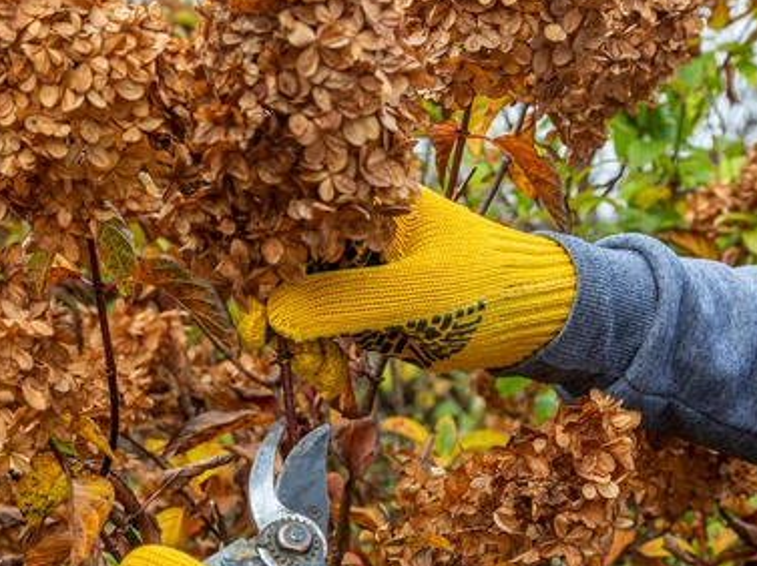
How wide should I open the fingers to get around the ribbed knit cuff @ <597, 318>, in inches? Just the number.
3.7
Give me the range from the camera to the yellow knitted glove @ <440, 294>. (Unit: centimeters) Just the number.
91.2
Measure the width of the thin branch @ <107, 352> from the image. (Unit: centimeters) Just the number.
0.5
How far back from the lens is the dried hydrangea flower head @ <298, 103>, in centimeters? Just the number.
78.6
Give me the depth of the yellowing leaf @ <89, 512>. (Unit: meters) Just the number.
0.848
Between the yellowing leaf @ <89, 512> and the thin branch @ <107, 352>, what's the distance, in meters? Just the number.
0.102
